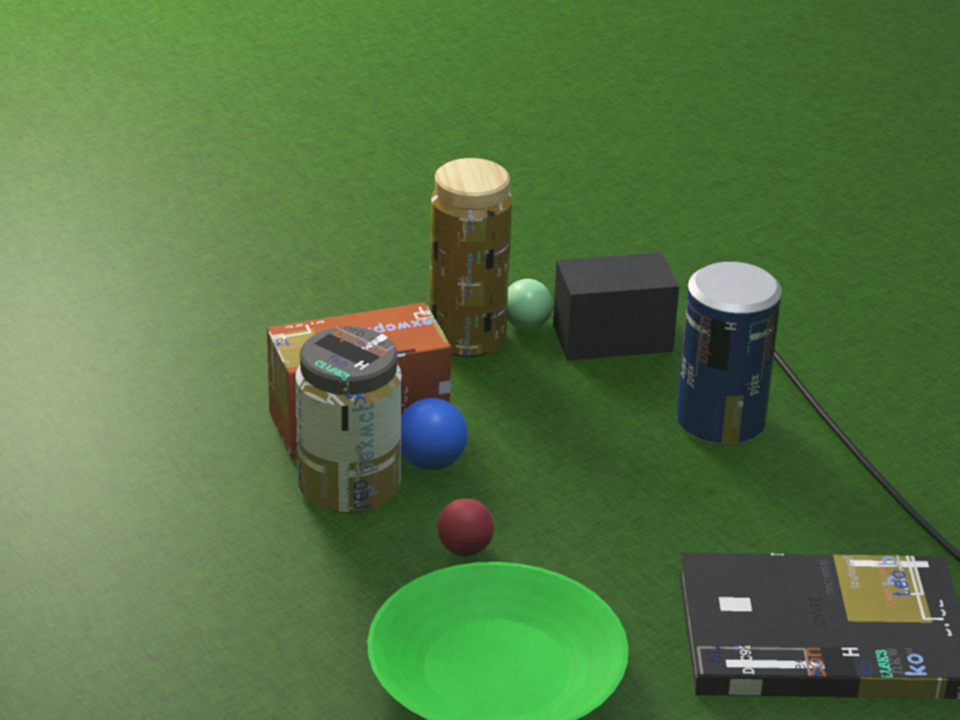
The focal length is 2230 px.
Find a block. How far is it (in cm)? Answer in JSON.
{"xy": [615, 306], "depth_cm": 169.3}
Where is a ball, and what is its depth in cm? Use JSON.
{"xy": [528, 304], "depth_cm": 172.1}
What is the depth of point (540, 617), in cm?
144.8
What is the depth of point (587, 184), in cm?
194.5
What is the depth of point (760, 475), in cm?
159.7
